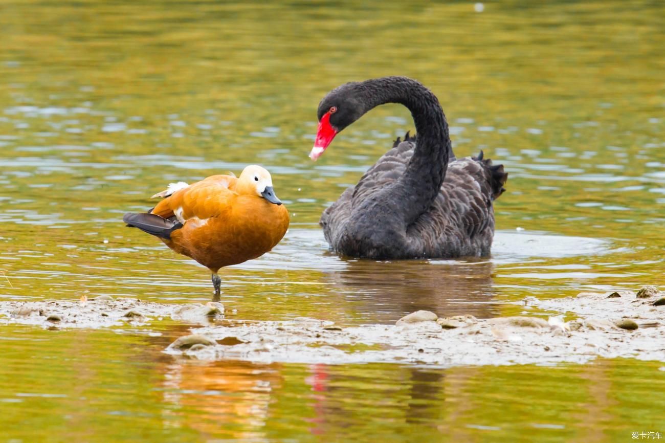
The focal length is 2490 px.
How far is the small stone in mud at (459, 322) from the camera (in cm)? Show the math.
Edge pixels: (437, 323), (477, 319)
Physical size: about 24.4 cm
Size in the image = sqrt((477 - 437)^2 + (323 - 319)^2) = 40 px
Distance = focal length * physical size / size in the image = 2490 * 24.4 / 40 = 1518.9 cm
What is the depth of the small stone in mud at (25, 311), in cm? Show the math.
Edge pixels: (10, 312), (44, 312)
Physical size: about 20.8 cm
Size in the image = 44 - 10 = 34 px
Distance = focal length * physical size / size in the image = 2490 * 20.8 / 34 = 1523.3 cm
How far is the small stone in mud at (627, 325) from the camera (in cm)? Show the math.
Edge pixels: (614, 324), (637, 324)
Physical size: about 13.7 cm
Size in the image = 637 - 614 = 23 px
Distance = focal length * physical size / size in the image = 2490 * 13.7 / 23 = 1483.2 cm
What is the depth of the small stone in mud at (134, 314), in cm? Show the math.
Edge pixels: (123, 315), (142, 315)
Physical size: about 12.0 cm
Size in the image = 142 - 123 = 19 px
Distance = focal length * physical size / size in the image = 2490 * 12.0 / 19 = 1572.6 cm
